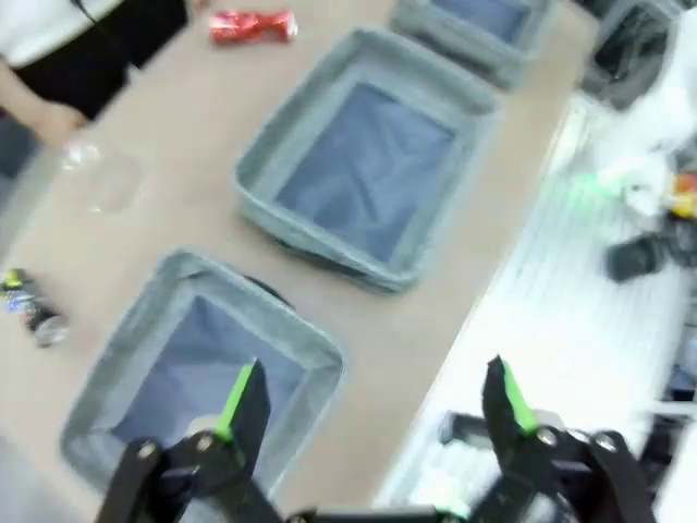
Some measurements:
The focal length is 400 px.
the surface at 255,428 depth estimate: 124 millimetres
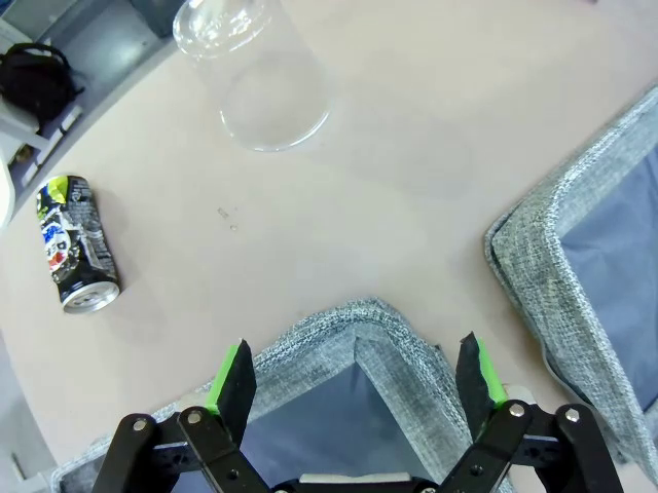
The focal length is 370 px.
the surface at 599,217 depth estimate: 212 millimetres
